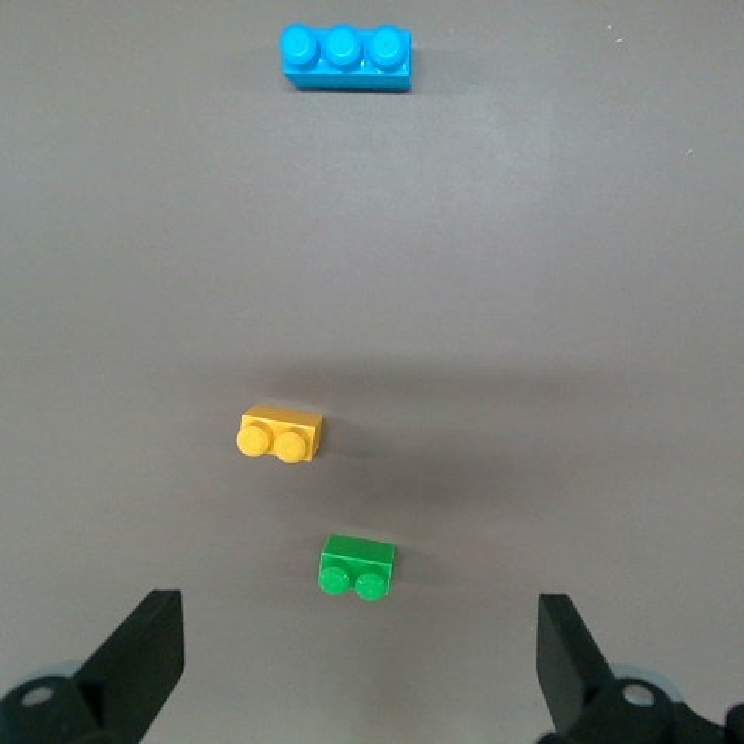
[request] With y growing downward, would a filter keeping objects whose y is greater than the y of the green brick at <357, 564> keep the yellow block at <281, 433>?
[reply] No
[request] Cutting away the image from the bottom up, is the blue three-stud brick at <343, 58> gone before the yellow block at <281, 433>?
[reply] No
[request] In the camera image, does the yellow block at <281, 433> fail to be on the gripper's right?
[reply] Yes
